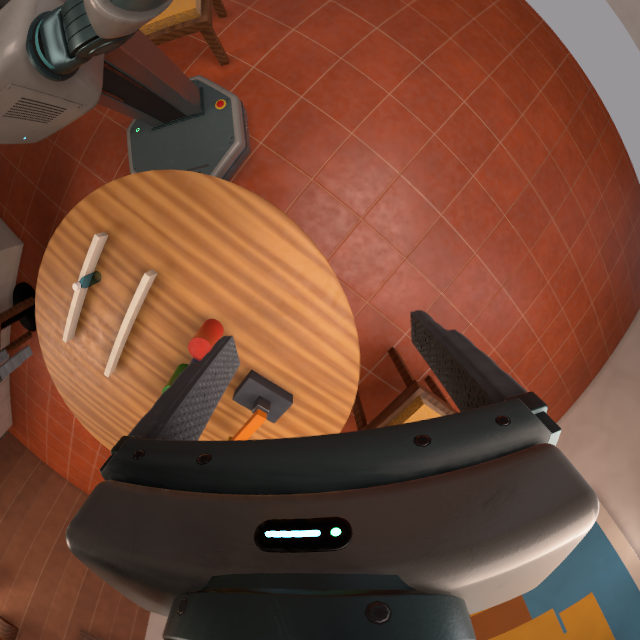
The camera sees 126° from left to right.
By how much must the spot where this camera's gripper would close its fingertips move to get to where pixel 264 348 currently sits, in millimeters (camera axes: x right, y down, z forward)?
(-155, 65, 584)

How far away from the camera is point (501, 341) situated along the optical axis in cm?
175.0

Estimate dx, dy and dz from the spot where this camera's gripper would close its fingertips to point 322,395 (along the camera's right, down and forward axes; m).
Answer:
(0.006, 0.215, 0.655)

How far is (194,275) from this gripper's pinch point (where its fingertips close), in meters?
0.606

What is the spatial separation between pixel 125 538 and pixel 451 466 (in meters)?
0.076

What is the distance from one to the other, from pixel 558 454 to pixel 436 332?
0.114m

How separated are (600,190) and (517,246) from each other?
3.583ft

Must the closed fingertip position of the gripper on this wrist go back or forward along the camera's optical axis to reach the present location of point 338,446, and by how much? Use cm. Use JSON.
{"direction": "back", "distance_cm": 13.8}

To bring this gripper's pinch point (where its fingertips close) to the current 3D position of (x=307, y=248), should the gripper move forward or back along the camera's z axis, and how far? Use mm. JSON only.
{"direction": "forward", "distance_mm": 489}

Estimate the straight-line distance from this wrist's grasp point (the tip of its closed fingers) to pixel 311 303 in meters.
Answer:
0.547

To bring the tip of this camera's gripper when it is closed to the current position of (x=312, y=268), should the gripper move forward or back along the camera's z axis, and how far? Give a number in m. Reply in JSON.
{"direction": "forward", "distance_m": 0.509}

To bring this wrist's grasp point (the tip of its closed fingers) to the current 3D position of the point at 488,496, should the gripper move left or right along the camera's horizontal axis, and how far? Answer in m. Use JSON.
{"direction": "right", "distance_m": 0.032}

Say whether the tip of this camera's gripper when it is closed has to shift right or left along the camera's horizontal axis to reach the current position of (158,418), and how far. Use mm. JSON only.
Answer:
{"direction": "left", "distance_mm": 72}

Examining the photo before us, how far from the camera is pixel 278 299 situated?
0.741 metres

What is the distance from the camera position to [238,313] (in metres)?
0.749

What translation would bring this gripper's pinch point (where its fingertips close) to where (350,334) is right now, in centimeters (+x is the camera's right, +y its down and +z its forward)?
(8.1, 2.6, 58.3)

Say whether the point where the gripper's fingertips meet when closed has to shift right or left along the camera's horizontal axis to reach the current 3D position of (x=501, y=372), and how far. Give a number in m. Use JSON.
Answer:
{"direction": "right", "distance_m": 0.075}

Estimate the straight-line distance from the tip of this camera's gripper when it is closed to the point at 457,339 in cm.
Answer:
9.7

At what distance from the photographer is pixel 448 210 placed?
1410mm

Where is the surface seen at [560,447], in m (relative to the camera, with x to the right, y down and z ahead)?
(2.404, 1.274, 2.009)
